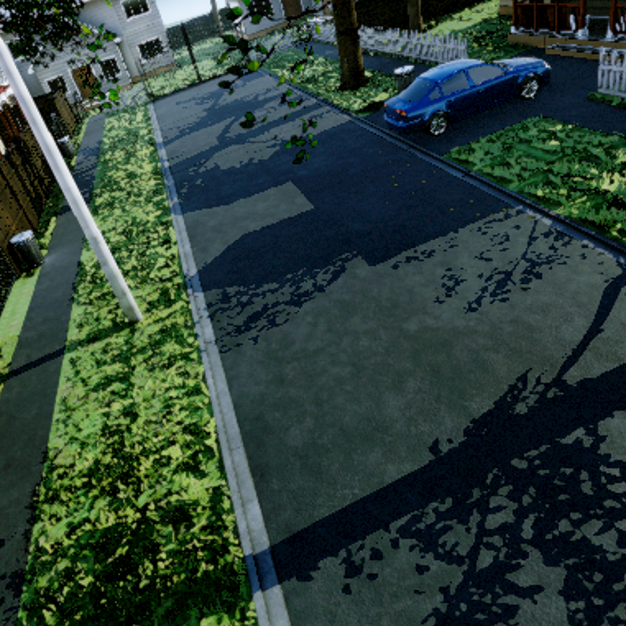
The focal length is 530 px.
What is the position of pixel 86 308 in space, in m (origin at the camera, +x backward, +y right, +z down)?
(-11.72, -5.32, -0.12)

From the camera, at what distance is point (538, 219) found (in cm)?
1067

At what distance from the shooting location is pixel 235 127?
71.5 ft

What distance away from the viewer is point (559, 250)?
9.68 meters

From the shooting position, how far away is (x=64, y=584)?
614 centimetres

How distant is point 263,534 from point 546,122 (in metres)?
12.4

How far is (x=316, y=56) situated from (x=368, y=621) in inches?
1157

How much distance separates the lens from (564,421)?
682cm

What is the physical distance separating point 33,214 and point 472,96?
14.4 meters

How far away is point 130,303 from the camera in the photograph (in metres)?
10.4

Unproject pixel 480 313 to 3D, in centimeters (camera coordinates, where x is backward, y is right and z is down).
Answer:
(-876, 260, -1)

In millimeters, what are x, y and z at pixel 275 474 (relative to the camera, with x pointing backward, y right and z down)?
(-7019, -530, 2130)

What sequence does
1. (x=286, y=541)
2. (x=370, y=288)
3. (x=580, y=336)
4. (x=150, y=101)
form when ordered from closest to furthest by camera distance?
(x=286, y=541)
(x=580, y=336)
(x=370, y=288)
(x=150, y=101)

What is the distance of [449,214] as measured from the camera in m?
11.6

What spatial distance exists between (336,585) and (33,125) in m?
8.22

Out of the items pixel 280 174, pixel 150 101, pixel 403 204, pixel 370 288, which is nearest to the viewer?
pixel 370 288

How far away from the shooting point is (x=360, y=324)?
9.17 meters

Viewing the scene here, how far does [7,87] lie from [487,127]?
81.7ft

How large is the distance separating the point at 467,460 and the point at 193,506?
3.49m

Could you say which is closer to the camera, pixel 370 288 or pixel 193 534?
pixel 193 534

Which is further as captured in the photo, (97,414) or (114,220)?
(114,220)

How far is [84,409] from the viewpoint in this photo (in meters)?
8.74

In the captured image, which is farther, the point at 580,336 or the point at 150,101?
the point at 150,101
